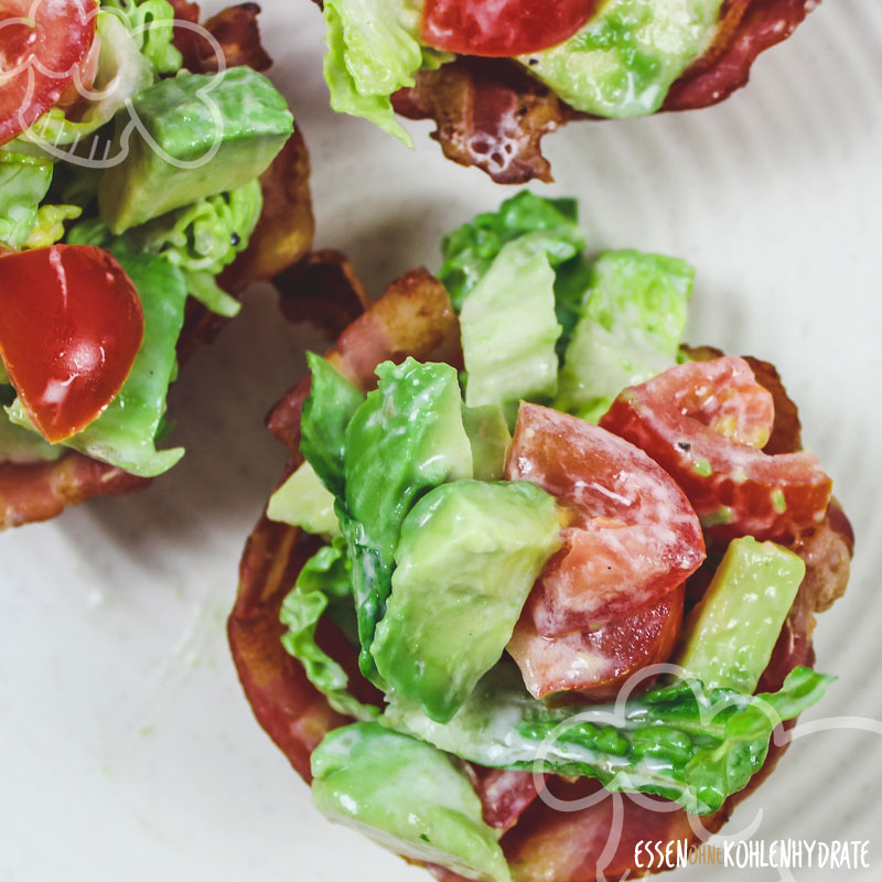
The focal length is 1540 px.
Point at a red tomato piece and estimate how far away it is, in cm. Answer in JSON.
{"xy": [604, 522], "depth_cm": 19.6}
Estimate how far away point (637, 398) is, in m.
0.207
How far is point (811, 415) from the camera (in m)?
0.251
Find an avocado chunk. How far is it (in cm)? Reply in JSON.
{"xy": [462, 587], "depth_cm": 19.0}
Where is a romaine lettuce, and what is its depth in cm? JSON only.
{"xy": [623, 734], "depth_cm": 20.1}
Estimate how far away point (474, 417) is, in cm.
20.7
